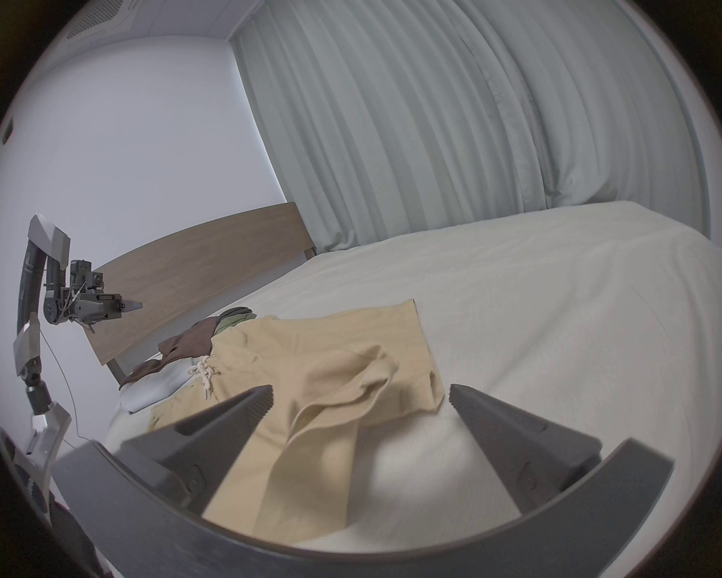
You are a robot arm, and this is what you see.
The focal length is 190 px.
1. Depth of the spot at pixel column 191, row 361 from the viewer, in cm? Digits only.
36.9
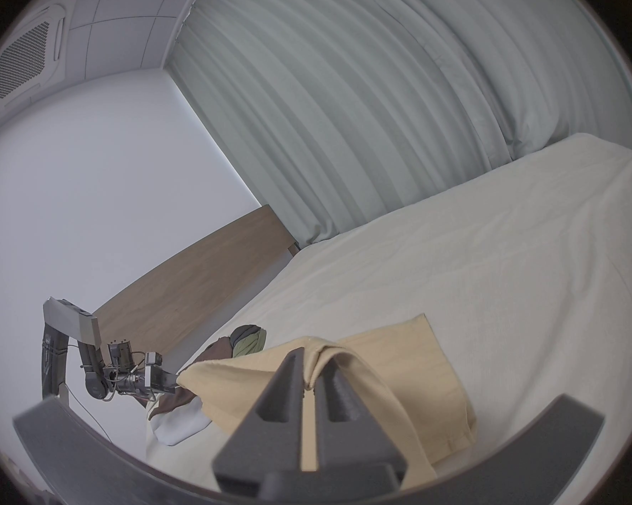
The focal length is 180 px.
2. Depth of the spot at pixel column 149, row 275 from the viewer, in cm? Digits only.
76.6
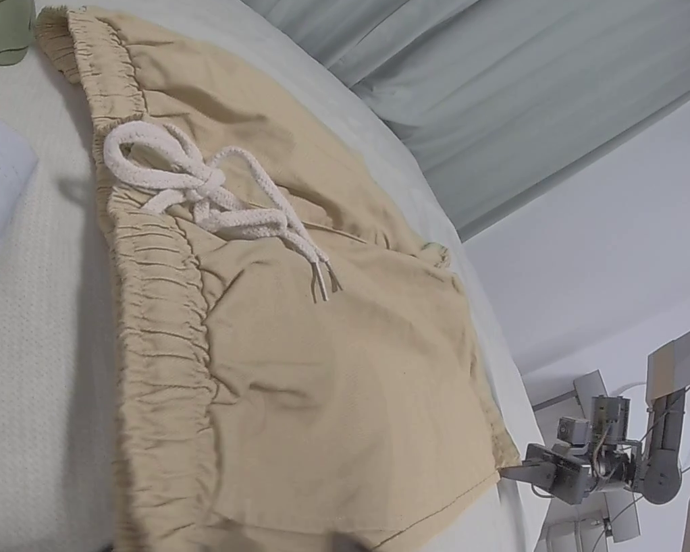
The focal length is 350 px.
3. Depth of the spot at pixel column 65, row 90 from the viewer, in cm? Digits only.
14.6
